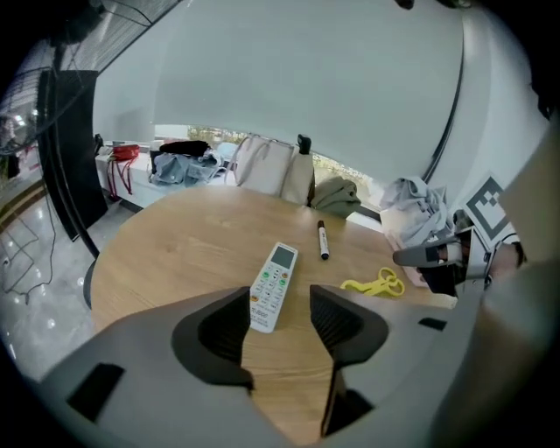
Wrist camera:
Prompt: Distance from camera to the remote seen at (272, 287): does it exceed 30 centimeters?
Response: no

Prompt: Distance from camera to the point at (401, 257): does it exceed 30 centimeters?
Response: no

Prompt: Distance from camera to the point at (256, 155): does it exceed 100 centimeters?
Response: no

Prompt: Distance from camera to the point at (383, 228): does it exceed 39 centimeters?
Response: yes

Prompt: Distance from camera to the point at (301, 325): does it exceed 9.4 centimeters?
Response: yes

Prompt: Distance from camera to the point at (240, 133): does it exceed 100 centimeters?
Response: no

